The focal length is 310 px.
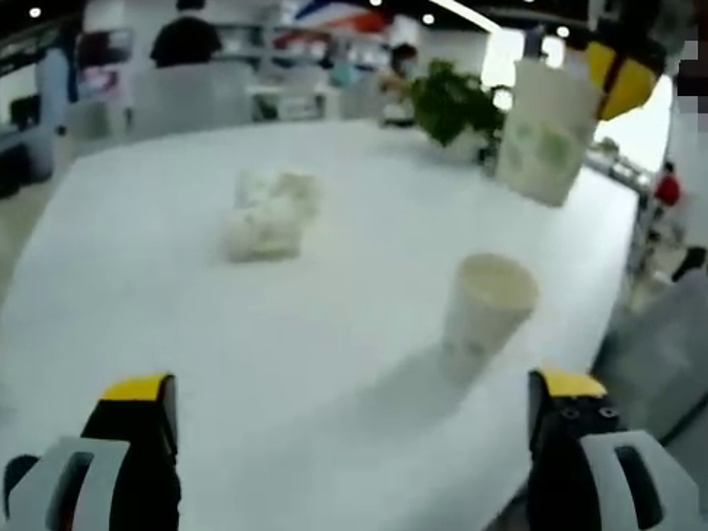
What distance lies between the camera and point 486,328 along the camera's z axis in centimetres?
21.7

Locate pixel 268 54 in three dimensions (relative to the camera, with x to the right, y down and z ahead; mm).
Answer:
(-1416, -3487, 4146)

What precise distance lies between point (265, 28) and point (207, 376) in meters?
5.569

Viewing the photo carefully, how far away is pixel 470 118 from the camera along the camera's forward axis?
738 mm

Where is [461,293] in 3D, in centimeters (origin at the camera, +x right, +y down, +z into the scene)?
(8.1, 2.1, 22.3)

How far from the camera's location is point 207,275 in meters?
0.329

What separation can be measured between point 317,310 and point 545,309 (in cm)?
28.8

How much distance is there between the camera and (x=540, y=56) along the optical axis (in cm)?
142.1

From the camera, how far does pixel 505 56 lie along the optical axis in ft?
14.056

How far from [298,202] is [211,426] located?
0.289 metres

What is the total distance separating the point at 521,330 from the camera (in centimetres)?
31.1

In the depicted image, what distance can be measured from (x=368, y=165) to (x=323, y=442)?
660 mm

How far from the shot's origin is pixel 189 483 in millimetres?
149

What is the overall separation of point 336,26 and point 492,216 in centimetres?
576.3

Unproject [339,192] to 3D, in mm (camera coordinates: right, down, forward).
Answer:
(-27, -135, 568)

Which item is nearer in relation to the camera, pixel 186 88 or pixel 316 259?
pixel 316 259

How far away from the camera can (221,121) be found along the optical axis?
3.235ft

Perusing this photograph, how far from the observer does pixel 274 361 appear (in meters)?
0.252

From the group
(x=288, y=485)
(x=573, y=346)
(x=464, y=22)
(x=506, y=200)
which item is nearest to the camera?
(x=288, y=485)

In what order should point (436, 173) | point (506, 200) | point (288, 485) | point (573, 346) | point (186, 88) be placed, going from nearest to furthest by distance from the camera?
point (288, 485) → point (573, 346) → point (506, 200) → point (436, 173) → point (186, 88)

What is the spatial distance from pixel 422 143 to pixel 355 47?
205.11 inches

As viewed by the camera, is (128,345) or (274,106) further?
(274,106)

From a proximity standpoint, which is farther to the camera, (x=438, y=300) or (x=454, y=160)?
(x=454, y=160)
